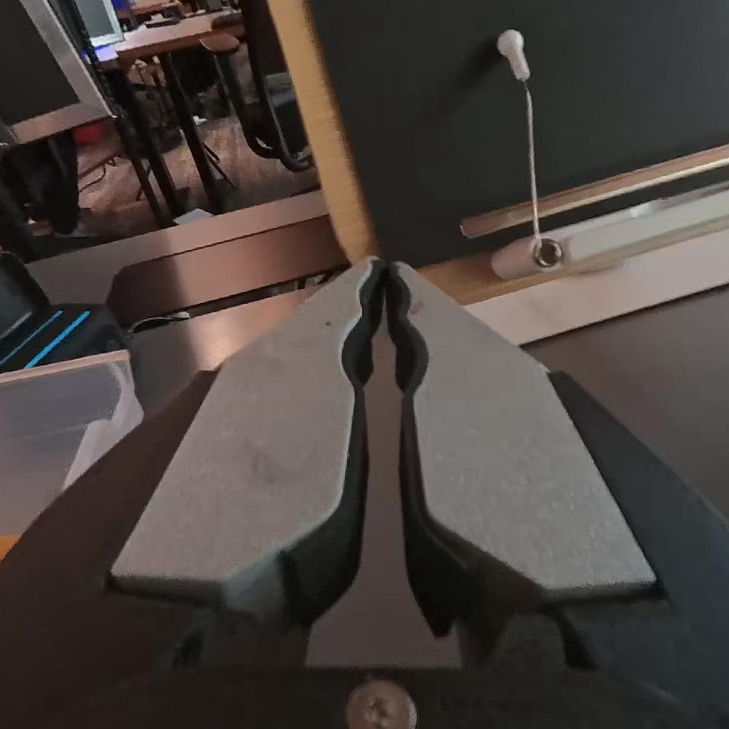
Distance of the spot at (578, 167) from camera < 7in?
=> no
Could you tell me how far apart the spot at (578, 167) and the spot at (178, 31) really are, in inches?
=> Looks like 85.9in.
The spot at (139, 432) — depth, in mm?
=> Approximately 86mm.
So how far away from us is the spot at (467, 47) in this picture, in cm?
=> Roughly 22.6cm from the viewpoint.
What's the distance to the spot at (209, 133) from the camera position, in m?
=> About 3.518m from the camera.
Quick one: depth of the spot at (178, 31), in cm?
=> 196.1cm or so.
